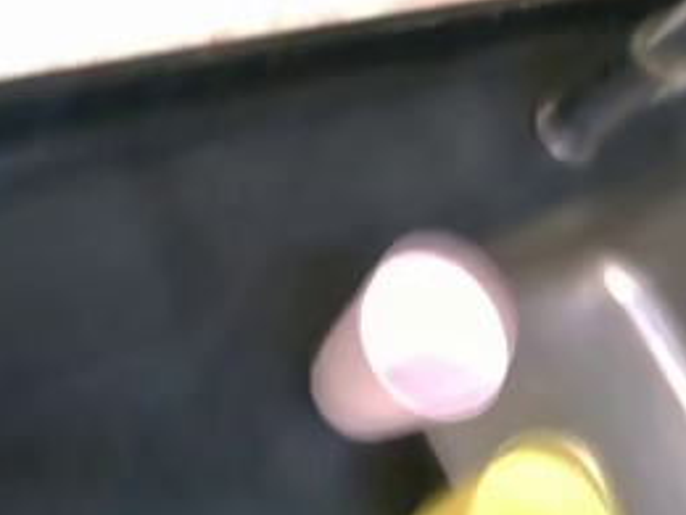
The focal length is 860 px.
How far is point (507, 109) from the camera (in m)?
0.637
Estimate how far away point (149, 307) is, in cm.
43.2
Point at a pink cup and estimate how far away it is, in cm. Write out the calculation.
Pixel: (418, 349)
Edges: (354, 301), (492, 399)
Apparent size = √((492 - 354)² + (399 - 301)²) = 169 px
Real size ≈ 7.6 cm
Depth = focal length × real size / apparent size = 860 × 7.6 / 169 = 38.7 cm
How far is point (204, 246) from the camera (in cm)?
46.5
